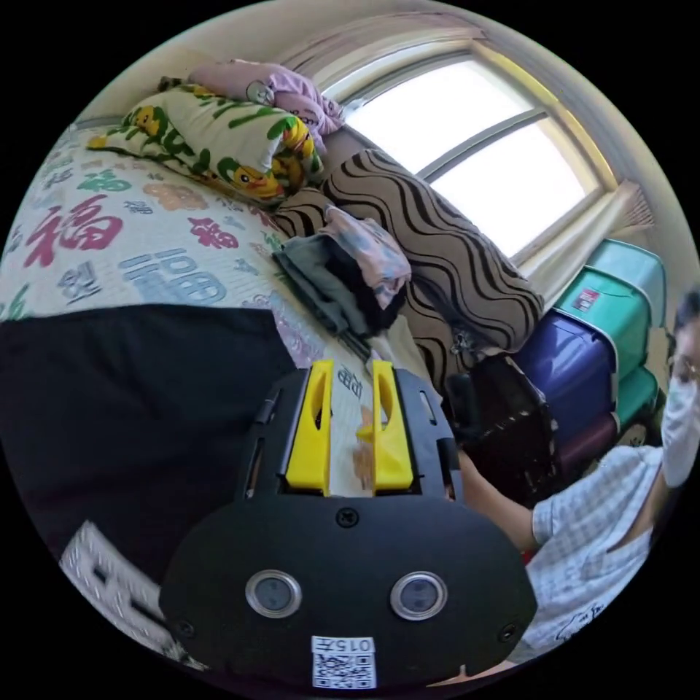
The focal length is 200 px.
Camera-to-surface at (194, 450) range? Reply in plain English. Along the camera's viewing axis, the surface at (194, 450) is 14.8 centimetres out.
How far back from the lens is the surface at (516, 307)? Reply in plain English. The camera is separated from the surface at (516, 307) by 67.3 centimetres.
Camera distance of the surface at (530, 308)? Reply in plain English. Measured from the camera, the surface at (530, 308) is 65.9 centimetres away.
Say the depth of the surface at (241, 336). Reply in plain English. The distance between the camera and the surface at (241, 336) comes out to 27.7 centimetres.
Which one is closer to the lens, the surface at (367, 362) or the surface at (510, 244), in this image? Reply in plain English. Out of the surface at (367, 362) and the surface at (510, 244), closest to the camera is the surface at (367, 362).
